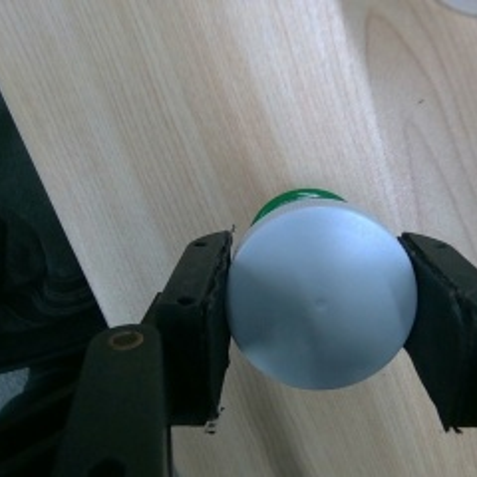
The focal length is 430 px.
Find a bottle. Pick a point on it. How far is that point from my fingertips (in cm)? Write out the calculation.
Where the fingertips would meet: at (311, 271), depth ≈ 11.2 cm
Bottle: at (318, 299), depth ≈ 8.4 cm
Forward = object depth - fingertip depth = 8.4 - 11.2 = -2.8 cm
Right of the fingertips ≈ -0.1 cm
Down from the fingertips ≈ 0.3 cm
Total distance = √(forward² + right² + down²) = √((-2.8)² + (-0.1)² + 0.3²) = 2.8 cm
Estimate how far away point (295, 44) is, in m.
0.15
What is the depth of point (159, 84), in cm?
15.4
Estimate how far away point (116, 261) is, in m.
0.16
